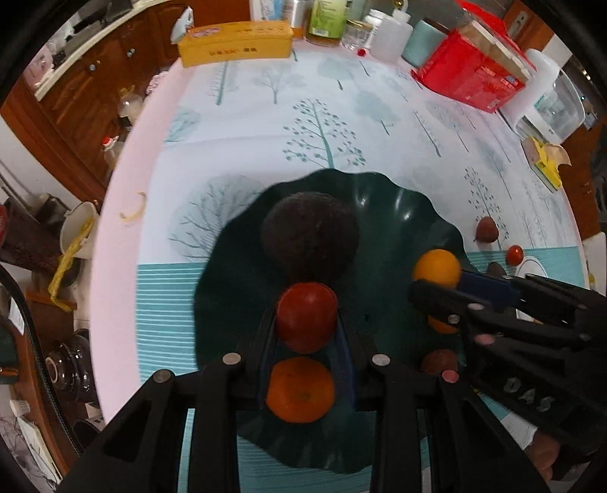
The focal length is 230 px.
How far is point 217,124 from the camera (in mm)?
209

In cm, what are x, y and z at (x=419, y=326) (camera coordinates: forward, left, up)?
(16.9, -9.6, -5.7)

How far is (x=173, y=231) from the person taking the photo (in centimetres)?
17.2

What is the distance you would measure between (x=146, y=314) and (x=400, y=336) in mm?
202

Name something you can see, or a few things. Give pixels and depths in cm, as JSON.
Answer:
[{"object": "dark avocado", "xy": [309, 237], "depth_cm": 12.3}, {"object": "red tomato", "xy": [306, 317], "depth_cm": 9.8}, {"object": "tree-printed worktop", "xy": [323, 114], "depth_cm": 23.2}, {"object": "wavy-rimmed dark green dish", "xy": [398, 205], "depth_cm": 18.4}]

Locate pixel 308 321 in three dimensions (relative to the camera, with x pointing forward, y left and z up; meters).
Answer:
(0.097, -0.003, -0.028)

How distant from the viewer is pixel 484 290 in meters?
0.113

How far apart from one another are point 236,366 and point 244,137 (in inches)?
8.31

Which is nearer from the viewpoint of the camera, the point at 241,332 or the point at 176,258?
the point at 241,332

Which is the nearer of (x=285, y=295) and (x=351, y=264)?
(x=285, y=295)

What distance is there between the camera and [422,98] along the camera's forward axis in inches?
11.29

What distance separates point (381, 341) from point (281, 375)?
0.083 meters

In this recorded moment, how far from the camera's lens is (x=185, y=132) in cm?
20.2

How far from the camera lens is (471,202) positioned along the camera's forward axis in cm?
23.1

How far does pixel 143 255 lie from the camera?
163 millimetres

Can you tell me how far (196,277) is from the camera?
165 millimetres

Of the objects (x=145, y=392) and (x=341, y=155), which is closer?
(x=145, y=392)

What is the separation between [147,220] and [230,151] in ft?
0.331
